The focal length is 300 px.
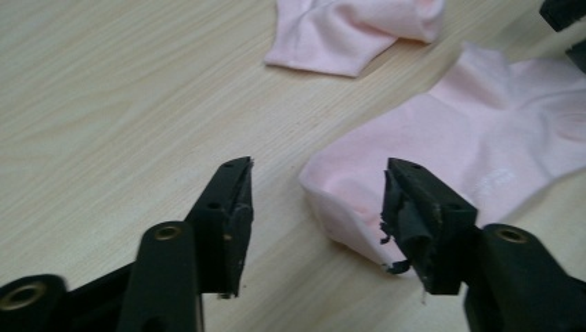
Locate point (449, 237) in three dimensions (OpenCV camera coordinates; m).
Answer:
(0.037, 0.017, 0.071)

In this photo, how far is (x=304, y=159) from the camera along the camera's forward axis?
0.169 metres

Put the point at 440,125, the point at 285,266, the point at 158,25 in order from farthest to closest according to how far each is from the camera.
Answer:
1. the point at 158,25
2. the point at 440,125
3. the point at 285,266

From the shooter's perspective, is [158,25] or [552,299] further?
[158,25]

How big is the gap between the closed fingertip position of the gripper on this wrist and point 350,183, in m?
0.050

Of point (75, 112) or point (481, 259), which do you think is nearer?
point (481, 259)

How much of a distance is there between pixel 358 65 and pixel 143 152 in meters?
0.141

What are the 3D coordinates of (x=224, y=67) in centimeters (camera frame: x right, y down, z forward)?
(-4.6, -6.7, 20.1)

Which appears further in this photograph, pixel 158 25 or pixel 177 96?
pixel 158 25

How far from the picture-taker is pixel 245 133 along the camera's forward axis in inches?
7.04

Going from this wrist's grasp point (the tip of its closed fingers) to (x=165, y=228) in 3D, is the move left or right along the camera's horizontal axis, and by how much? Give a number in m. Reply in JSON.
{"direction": "left", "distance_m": 0.040}

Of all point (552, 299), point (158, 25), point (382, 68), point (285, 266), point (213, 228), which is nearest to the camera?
point (552, 299)

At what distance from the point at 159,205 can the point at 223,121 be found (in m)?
0.061

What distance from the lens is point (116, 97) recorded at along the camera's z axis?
196 millimetres

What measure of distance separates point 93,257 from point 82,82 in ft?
0.402

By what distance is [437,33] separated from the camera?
0.645ft

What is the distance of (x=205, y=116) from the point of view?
0.185m

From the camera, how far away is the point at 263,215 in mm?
157

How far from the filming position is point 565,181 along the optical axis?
6.10 inches

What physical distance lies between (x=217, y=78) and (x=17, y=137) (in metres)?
0.131

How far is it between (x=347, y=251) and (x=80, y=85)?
204mm

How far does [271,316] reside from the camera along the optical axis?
5.41 inches

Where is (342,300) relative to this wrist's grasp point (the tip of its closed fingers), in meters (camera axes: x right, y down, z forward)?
(0.013, 0.055, 0.025)

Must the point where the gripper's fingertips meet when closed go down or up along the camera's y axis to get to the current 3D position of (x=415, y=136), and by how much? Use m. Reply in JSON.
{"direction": "up", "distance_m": 0.025}

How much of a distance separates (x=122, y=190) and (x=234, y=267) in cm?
12.2

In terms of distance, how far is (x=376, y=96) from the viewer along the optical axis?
0.184 m

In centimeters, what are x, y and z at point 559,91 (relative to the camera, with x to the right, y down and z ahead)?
(15.9, -4.4, 17.8)
